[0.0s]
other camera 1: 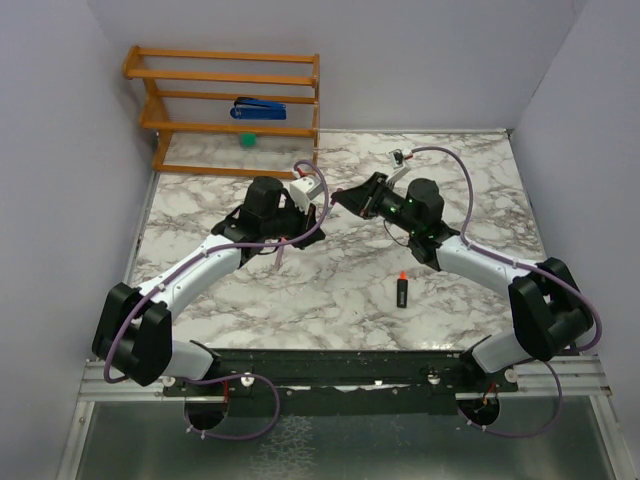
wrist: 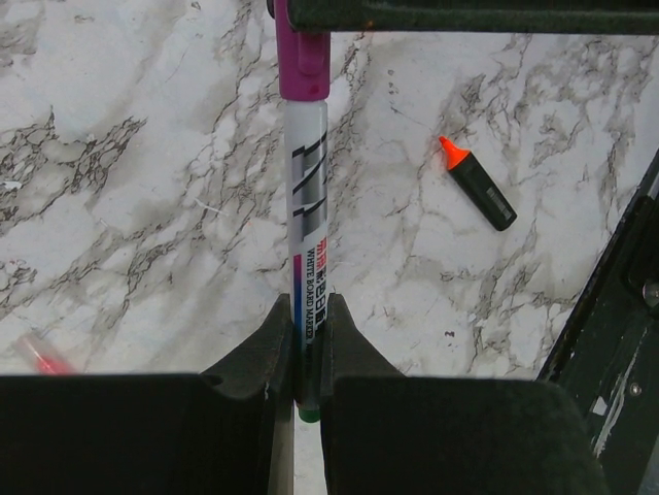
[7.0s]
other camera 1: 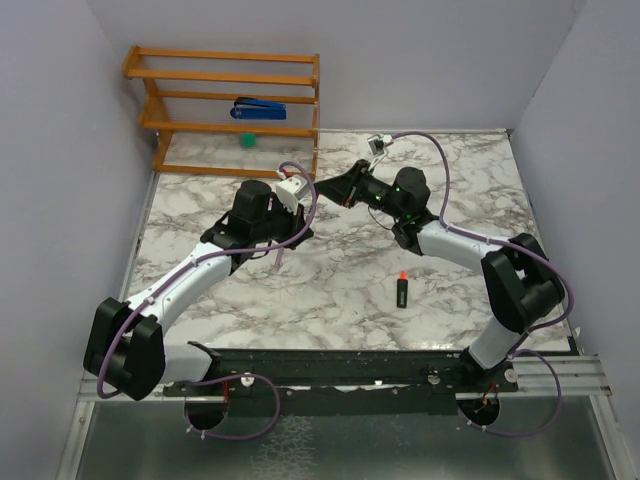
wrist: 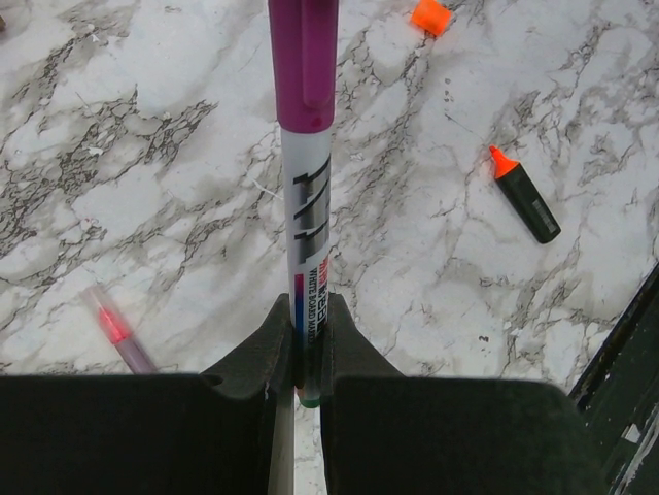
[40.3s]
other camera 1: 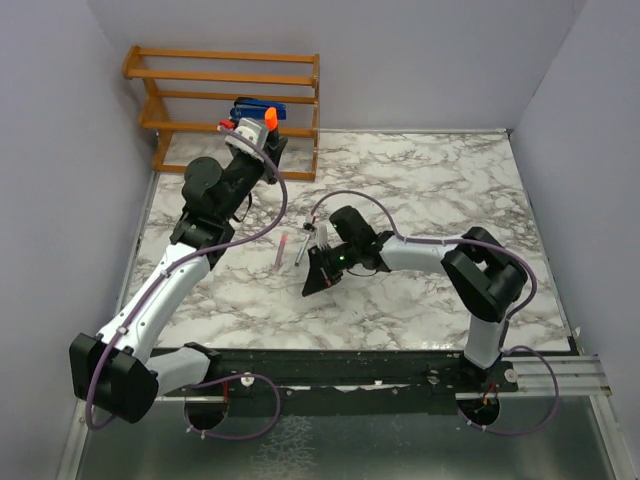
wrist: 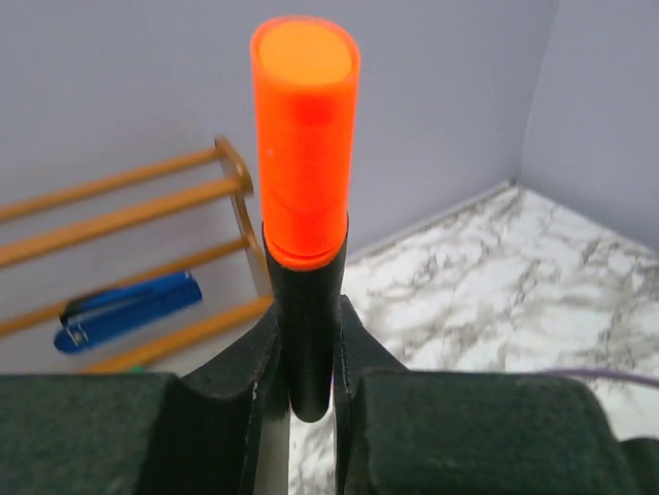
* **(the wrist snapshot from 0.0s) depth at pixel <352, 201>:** 32.4 cm
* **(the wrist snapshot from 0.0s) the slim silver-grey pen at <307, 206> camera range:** 9.6 cm
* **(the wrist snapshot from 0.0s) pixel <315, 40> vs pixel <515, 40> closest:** pixel <315, 40>
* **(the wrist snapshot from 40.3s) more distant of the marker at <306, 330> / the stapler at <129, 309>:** the stapler
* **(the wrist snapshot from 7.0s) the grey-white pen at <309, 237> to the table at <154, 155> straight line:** 23.9 cm
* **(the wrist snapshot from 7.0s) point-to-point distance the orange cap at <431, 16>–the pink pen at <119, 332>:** 35.9 cm
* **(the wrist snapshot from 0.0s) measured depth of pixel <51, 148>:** 26.3 cm
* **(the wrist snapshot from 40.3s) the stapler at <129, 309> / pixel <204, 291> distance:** 13.5 cm
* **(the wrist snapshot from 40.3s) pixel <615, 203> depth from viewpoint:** 75.9 cm
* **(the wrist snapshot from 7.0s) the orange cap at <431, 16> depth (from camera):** 35.6 cm
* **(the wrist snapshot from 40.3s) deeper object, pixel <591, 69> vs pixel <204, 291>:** pixel <591, 69>
